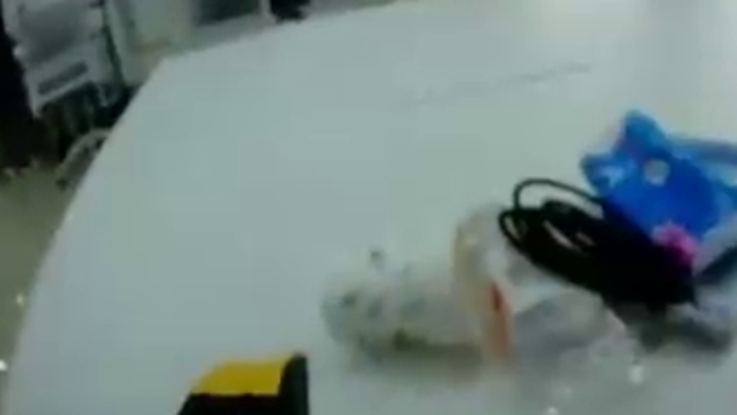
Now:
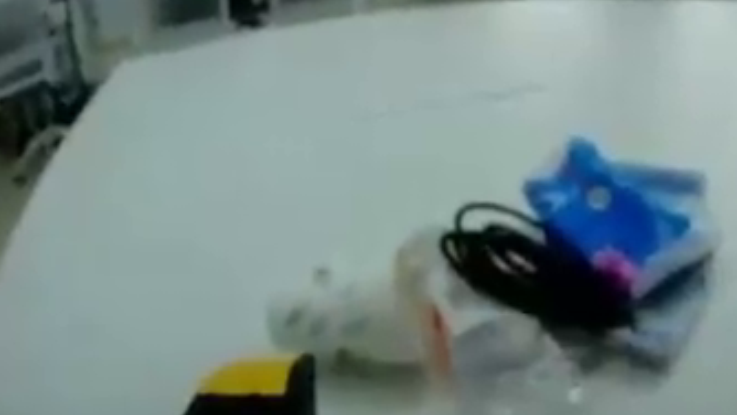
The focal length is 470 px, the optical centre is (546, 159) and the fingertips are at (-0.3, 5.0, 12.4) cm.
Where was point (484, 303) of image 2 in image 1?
[546, 279]
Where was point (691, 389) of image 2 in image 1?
out of view
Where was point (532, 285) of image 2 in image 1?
[593, 260]
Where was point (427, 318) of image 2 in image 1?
[486, 297]
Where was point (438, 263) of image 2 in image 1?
[496, 241]
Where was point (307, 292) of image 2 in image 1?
[362, 274]
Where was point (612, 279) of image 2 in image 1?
[674, 253]
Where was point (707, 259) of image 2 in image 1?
out of view
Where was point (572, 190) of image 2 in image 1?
[629, 165]
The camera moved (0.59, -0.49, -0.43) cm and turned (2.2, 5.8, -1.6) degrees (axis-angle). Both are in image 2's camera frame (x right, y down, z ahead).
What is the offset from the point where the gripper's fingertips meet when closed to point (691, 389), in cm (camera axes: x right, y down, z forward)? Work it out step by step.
Match in image 1: out of view, so can't triangulate
Depth ≈ 25.1 cm
Right of the camera ≈ 8.9 cm
Down from the camera ≈ 14.0 cm
Offset = (right, down, depth) - fingertips = (8.9, 14.0, 25.1) - (-0.3, 5.0, 12.4) = (9.2, 9.0, 12.7) cm
Is that point where the fingertips would close? no
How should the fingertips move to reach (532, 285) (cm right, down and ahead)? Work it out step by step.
Match in image 1: (593, 260)
Lens distortion: too large to triangulate
Depth ≈ 25.0 cm
Right of the camera ≈ -0.7 cm
Down from the camera ≈ 6.9 cm
Offset = (right, down, depth) - fingertips = (-0.7, 6.9, 25.0) - (-0.3, 5.0, 12.4) = (-0.4, 1.9, 12.6) cm
Is that point where the fingertips would close? no
